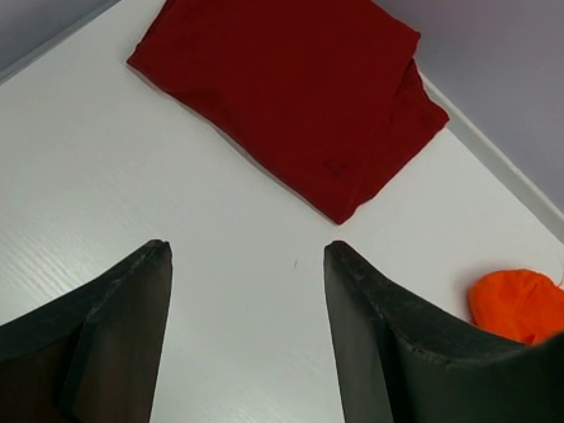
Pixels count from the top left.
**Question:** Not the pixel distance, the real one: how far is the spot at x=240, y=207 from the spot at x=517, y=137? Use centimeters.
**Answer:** Around 32.8 centimeters

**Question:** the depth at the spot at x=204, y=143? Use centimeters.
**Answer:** Around 44.0 centimeters

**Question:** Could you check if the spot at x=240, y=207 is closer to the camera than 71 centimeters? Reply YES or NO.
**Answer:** YES

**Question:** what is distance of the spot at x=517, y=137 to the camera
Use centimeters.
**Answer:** Around 55.0 centimeters

